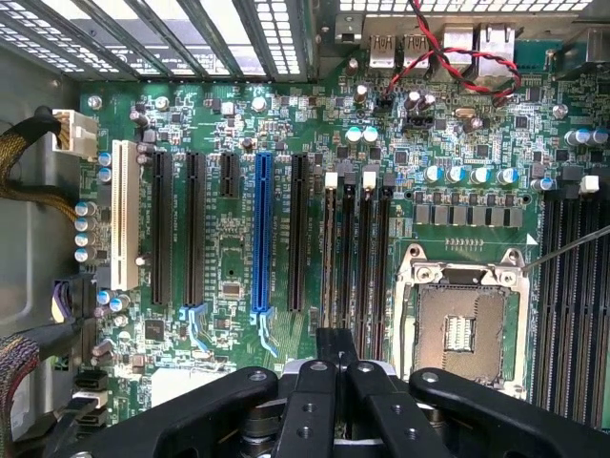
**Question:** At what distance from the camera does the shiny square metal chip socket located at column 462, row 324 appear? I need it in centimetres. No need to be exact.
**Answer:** 22

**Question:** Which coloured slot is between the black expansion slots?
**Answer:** The blue slot

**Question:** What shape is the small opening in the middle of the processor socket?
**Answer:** The opening in the middle of the socket is rectangular.

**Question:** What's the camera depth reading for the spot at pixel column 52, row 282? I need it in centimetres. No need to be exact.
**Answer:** 21

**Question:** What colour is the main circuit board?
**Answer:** Green

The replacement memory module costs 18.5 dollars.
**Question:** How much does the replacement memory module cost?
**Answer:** The replacement memory module costs 18.5 dollars.

